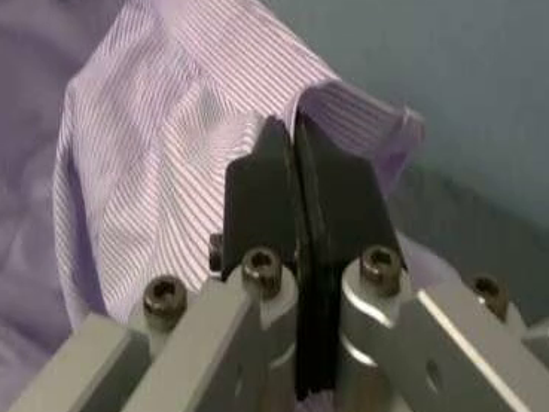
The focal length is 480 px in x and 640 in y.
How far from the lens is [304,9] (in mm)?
577

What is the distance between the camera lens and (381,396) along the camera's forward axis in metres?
0.097

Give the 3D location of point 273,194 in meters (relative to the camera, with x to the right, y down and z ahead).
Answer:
(-0.001, -0.002, 0.114)

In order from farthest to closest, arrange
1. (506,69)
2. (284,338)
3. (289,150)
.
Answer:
(506,69) > (289,150) > (284,338)

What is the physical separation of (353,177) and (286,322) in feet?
0.126

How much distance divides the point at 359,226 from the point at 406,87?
457 millimetres

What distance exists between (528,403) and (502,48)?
1.432ft

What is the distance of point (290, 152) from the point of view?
131mm

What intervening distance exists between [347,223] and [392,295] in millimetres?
18

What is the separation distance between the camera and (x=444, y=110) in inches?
20.39

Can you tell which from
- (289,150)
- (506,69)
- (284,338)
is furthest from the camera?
(506,69)

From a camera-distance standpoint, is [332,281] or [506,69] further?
[506,69]

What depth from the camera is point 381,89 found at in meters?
0.558

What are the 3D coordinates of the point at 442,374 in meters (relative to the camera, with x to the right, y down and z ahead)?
(0.026, 0.019, 0.079)

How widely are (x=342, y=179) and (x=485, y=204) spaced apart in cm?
45.4

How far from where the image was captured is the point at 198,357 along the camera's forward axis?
0.234ft

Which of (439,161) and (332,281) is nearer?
(332,281)

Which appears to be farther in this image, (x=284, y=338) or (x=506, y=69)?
(x=506, y=69)

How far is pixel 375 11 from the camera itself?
0.514 m

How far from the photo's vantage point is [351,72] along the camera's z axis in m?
0.574

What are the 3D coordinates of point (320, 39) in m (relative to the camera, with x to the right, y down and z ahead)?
(0.055, -0.152, 0.582)

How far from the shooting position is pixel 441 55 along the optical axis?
1.606 ft
